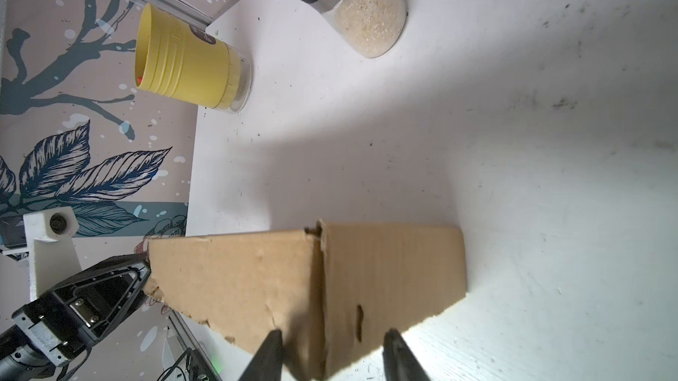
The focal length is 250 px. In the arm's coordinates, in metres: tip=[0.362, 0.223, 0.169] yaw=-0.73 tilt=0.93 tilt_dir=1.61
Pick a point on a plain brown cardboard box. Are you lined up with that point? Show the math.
Plain brown cardboard box: at (338, 282)
Going straight down, the gripper lands at: (330, 341)
Offset right in the picture ≈ 0.004 m
Offset up in the picture ≈ 0.020 m
Picture right, in the arm's axes = (cos(yaw), sin(yaw)) = (cos(-0.73), sin(-0.73)) = (0.745, -0.667)
Picture up, in the arm's axes = (-sin(yaw), cos(yaw)) = (0.667, 0.745)
Move = offset right · picture right + offset up · picture up = 0.004 · (0.745, -0.667) + 0.020 · (0.667, 0.745) = (0.016, 0.012) m
New position = tip + move = (0.362, 0.223) + (0.016, 0.012) = (0.378, 0.235) m
Length of the move = √(0.016² + 0.012²) = 0.02000 m
Lined up (within 0.02 m)? 0.02000 ≥ 0.02, so no
